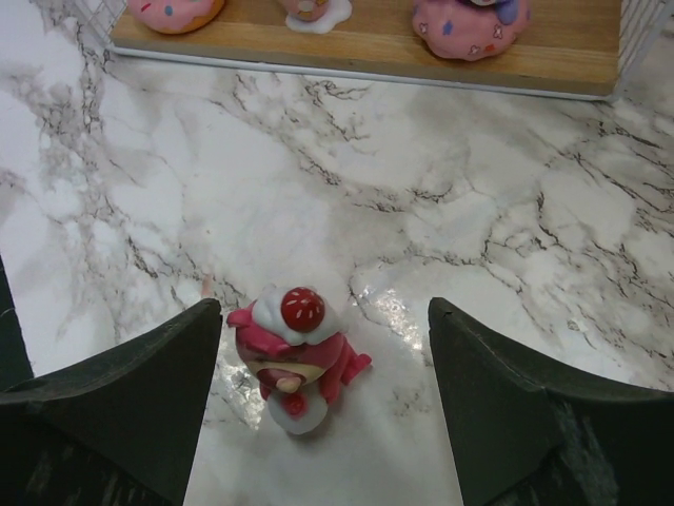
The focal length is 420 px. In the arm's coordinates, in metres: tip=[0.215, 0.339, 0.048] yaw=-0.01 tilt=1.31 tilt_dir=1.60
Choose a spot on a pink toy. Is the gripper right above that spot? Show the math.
Pink toy: pixel (293, 345)
Going straight down, the gripper lands at: (322, 309)
Gap right in the image ≈ -0.005 m
Gap up in the image ≈ -0.017 m
Image right, in the arm's axes = (cos(yaw), sin(yaw)) = (cos(-0.01), sin(-0.01)) = (1.000, -0.010)
Image up, in the arm's axes = (-sin(yaw), cos(yaw)) = (0.010, 1.000)
Move = gap right * image right + gap up * image up = -0.005 * (1.000, -0.010) + (-0.017) * (0.010, 1.000) = (-0.005, -0.017) m
New position = tip + move = (0.215, 0.339) + (-0.005, -0.017) = (0.210, 0.322) m
Distance to move = sqrt((-0.005)^2 + (-0.017)^2) = 0.018 m
Lined up (within 0.02 m)? 0.018 < 0.02, so yes
